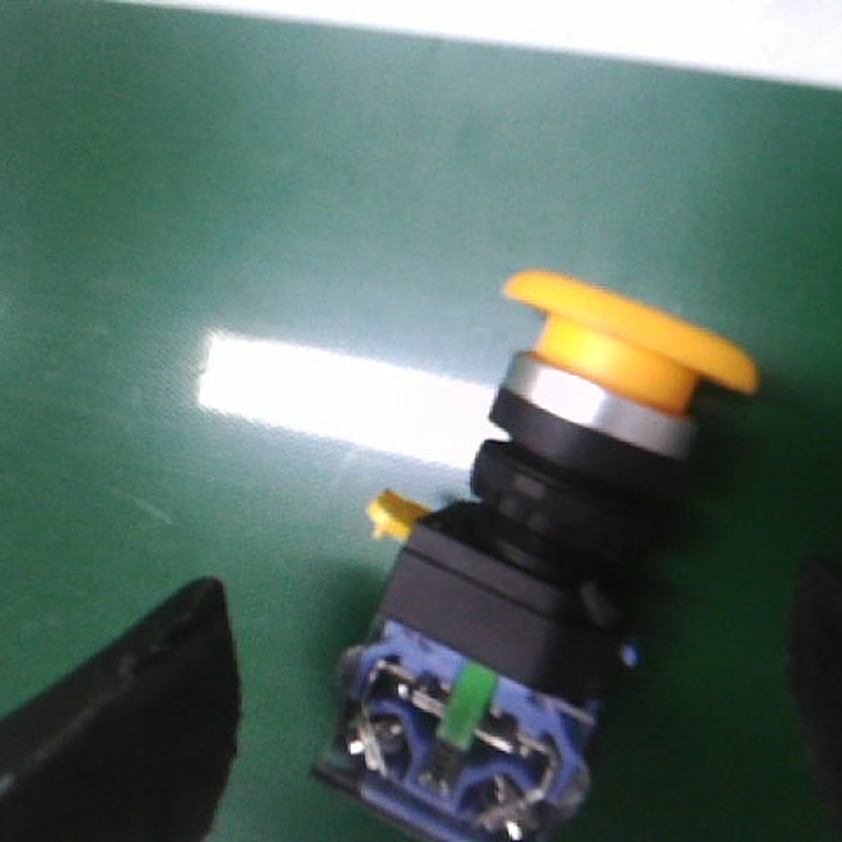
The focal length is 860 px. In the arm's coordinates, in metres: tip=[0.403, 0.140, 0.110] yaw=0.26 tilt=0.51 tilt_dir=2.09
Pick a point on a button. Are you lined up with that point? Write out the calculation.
Button: at (467, 702)
Spot straight below the gripper: (525, 637)
Gap right in the image ~ -0.008 m
Gap up in the image ~ -0.008 m
Image right, in the arm's axes = (cos(yaw), sin(yaw)) = (cos(0.26), sin(0.26)) = (0.966, 0.257)
Image up, in the arm's axes = (-sin(yaw), cos(yaw)) = (-0.257, 0.966)
Move = gap right * image right + gap up * image up = -0.008 * (0.966, 0.257) + (-0.008) * (-0.257, 0.966) = (-0.006, -0.010) m
Goal = tip + move = (0.403, 0.140) + (-0.006, -0.010) = (0.397, 0.130) m
Distance to move = sqrt((-0.006)**2 + (-0.010)**2) = 0.012 m
Lined up (within 0.02 m)? 0.012 < 0.02, so yes
